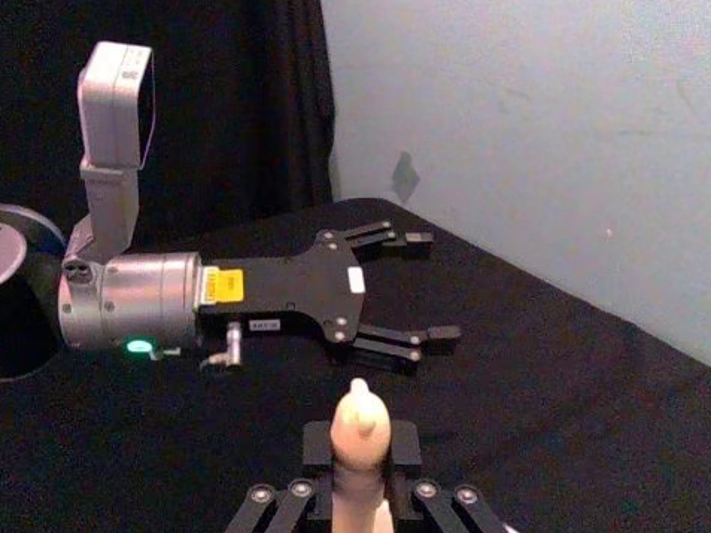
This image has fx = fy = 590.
If you measured from the camera, would pixel (99, 433) or pixel (222, 340) be closer?
pixel (222, 340)
Which would the camera see as farther away: pixel (128, 328) or pixel (272, 448)?
pixel (272, 448)
Estimate, in the real 3D scene, the distance from pixel (222, 340) to pixel (136, 319). Use cm. Write numbers in words.
five centimetres
Along the viewing direction, how far away is pixel (699, 514)? Use cm. Write numbers in words.
thirty-four centimetres
